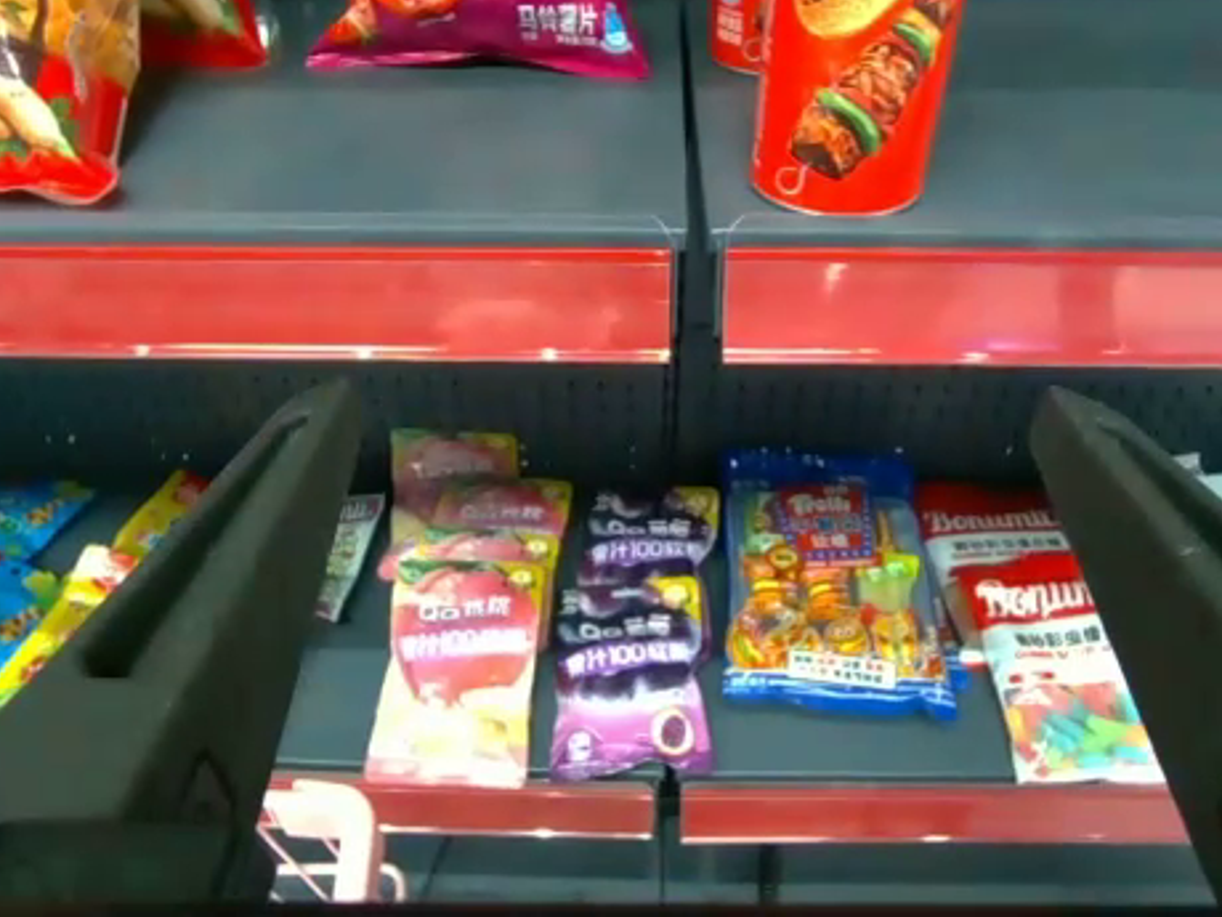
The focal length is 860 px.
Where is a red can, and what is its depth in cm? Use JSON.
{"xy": [864, 14], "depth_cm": 26.4}
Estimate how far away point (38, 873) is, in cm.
6.1
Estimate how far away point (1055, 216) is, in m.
0.295
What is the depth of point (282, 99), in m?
0.403
